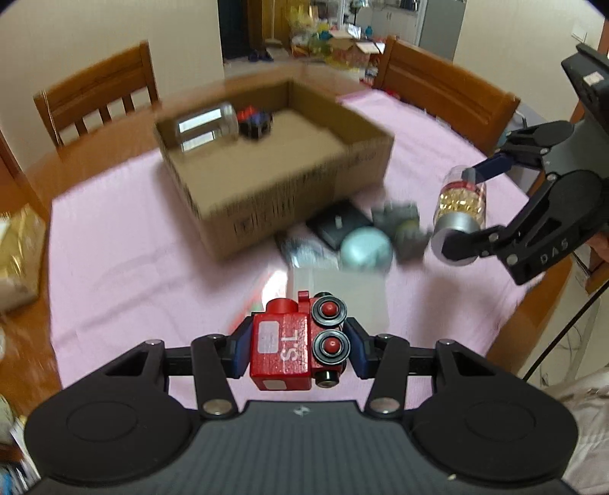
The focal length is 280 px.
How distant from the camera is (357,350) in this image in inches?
4.50

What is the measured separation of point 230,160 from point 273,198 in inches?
6.04

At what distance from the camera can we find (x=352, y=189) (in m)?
0.338

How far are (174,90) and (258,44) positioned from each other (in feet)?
6.803

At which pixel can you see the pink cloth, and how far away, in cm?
(126, 244), 30.1 cm

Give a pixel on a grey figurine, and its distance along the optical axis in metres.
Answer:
(404, 225), 0.296 metres

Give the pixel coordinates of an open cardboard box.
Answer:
(289, 183)

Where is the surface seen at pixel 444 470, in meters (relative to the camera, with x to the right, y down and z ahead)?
(0.027, 0.041, 0.037)

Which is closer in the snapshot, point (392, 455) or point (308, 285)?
point (392, 455)

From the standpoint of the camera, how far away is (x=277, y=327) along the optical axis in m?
0.131

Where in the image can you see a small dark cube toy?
(255, 122)

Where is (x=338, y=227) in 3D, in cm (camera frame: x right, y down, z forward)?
(4.3, -3.3, 31.8)

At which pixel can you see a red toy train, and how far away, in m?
(289, 343), 0.126 m

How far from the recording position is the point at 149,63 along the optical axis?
24.11 inches

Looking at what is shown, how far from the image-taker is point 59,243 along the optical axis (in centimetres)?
29.9

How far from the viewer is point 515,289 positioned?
0.936ft

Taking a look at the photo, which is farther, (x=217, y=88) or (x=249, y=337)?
(x=217, y=88)

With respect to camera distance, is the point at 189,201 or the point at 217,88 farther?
the point at 217,88

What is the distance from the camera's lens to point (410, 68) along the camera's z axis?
57.1 centimetres

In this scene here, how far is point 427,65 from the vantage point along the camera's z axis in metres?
0.531

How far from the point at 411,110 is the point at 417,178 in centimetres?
24.2

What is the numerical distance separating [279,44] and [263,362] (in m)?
4.008

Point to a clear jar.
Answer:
(206, 128)
